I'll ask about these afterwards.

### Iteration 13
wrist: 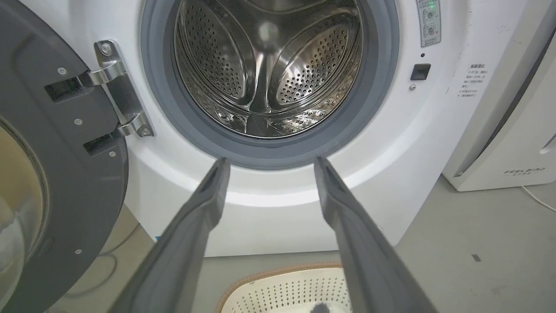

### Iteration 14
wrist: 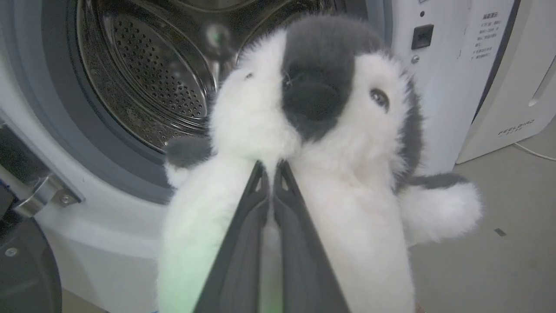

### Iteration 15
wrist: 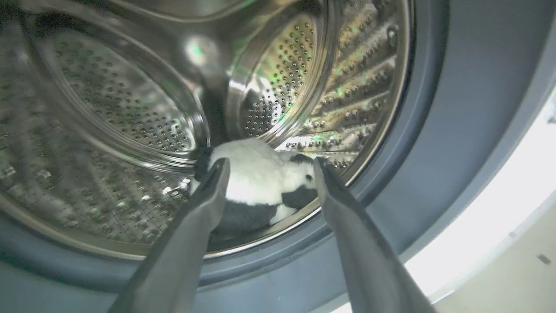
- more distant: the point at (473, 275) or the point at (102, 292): point at (473, 275)
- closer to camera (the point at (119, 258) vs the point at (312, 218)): point at (119, 258)
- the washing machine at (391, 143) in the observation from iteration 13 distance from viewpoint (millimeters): 361
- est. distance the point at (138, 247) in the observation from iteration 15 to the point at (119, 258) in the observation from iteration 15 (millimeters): 24
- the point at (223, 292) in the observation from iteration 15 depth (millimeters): 204
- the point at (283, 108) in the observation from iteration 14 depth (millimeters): 101
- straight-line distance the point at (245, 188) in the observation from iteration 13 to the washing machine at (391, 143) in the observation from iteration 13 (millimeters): 281
